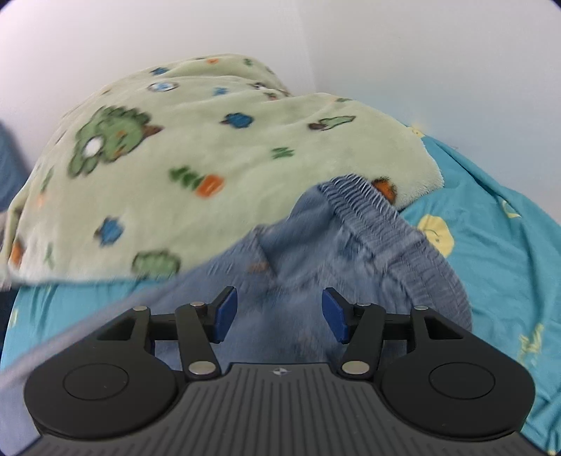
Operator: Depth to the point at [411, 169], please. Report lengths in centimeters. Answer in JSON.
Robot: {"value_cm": 30.1}
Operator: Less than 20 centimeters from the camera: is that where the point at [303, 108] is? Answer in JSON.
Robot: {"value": false}
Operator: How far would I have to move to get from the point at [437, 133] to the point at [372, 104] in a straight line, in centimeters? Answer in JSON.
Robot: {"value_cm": 24.6}
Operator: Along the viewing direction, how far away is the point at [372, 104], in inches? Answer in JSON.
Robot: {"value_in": 25.6}
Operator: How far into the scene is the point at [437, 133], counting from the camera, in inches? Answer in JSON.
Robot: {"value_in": 18.5}
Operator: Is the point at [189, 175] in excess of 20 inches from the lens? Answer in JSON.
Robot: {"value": false}
